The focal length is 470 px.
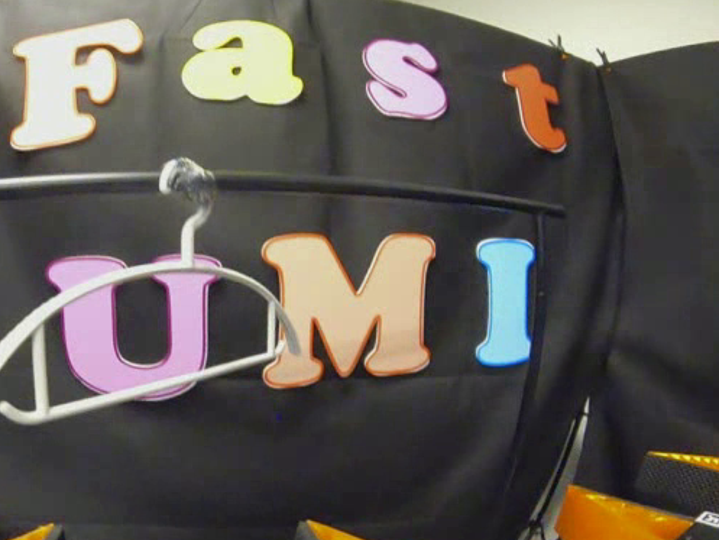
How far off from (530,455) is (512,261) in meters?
0.45

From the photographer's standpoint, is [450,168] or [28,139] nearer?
[28,139]

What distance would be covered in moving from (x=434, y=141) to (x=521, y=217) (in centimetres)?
24.3

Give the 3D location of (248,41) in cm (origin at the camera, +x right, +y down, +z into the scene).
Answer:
(-16.8, -51.6, 79.9)

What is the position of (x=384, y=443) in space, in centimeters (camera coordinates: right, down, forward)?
(6.7, 36.7, 83.9)

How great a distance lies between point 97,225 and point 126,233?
53 millimetres

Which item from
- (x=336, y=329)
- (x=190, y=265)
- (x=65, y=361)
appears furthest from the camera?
(x=336, y=329)

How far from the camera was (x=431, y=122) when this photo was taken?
0.93m

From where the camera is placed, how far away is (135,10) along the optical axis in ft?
2.42

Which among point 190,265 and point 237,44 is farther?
point 237,44

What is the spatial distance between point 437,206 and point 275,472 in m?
0.65

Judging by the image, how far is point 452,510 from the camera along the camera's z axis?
33.39 inches

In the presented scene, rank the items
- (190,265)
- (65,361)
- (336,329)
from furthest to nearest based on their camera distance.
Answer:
(336,329) > (65,361) > (190,265)

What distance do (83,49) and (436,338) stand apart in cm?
93.7

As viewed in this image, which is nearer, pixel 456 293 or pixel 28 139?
pixel 28 139

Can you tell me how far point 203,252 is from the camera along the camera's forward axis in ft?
2.38

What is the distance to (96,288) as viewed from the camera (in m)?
0.22

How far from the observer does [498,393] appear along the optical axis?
89.9 cm

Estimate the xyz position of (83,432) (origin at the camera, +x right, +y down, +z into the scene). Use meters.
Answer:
(-0.439, 0.305, 0.612)

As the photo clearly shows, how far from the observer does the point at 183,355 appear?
0.70 m

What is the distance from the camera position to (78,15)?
0.70 metres

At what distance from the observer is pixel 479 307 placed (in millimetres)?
918

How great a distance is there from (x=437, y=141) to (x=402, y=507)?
0.84 meters
